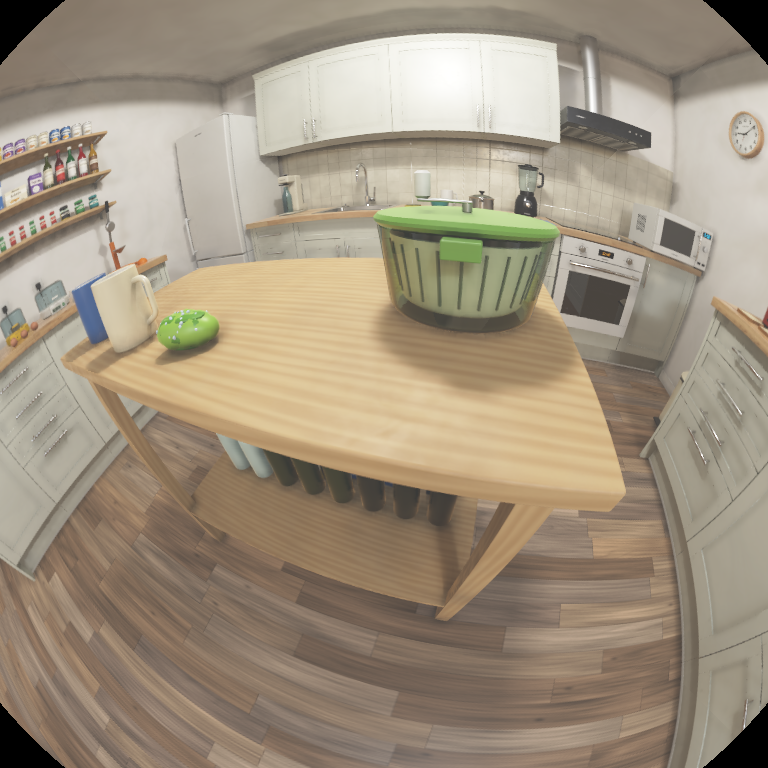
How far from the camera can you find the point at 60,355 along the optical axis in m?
0.858

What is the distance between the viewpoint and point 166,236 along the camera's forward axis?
1813 mm

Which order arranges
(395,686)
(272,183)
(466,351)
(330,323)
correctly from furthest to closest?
(272,183)
(395,686)
(330,323)
(466,351)

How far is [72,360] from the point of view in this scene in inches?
15.38

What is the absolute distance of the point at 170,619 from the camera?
671 mm

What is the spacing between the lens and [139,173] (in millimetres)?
1335

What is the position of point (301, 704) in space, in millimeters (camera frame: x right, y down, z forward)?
(-251, 974, 512)

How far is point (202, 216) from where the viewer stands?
74.07 inches

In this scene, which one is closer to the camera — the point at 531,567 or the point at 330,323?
the point at 330,323

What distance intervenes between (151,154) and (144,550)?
2.688 meters

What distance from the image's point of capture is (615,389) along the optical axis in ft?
5.246

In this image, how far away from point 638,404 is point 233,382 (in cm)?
216.9

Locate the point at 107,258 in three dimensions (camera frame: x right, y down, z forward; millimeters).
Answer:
(-1959, -889, 1354)

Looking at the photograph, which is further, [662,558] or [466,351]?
[662,558]

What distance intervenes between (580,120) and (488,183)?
88.7 centimetres

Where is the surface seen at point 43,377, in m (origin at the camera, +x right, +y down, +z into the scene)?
(-1.636, -0.031, 0.768)

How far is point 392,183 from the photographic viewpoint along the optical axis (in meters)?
2.010

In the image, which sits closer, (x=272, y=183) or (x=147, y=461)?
(x=147, y=461)

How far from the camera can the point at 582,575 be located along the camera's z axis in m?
0.785

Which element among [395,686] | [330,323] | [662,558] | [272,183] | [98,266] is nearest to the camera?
[330,323]

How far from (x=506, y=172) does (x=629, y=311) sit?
1316 mm

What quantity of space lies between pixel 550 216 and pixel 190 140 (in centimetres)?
288.4

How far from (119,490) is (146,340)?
1.398 m
